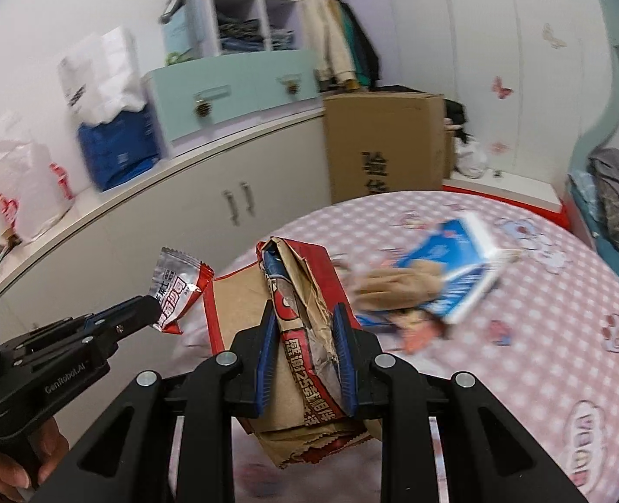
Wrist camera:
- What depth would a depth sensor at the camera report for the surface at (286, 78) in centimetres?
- ~92.3 cm.
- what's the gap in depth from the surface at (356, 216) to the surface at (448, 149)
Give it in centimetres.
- ~72.6 cm.
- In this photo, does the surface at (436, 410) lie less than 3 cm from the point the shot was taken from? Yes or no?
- No.
